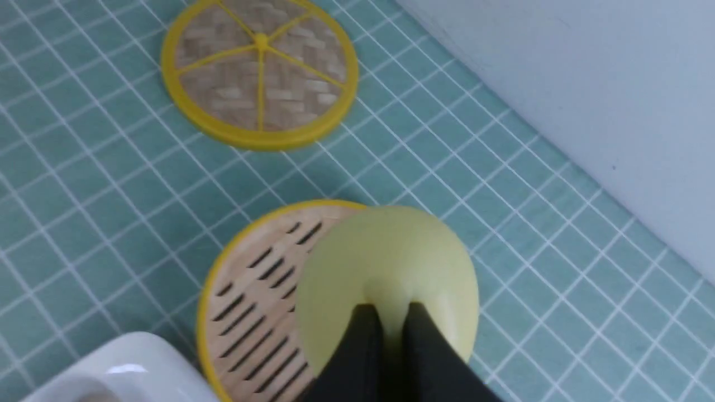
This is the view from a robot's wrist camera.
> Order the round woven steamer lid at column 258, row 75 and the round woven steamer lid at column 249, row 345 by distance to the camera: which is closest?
The round woven steamer lid at column 249, row 345
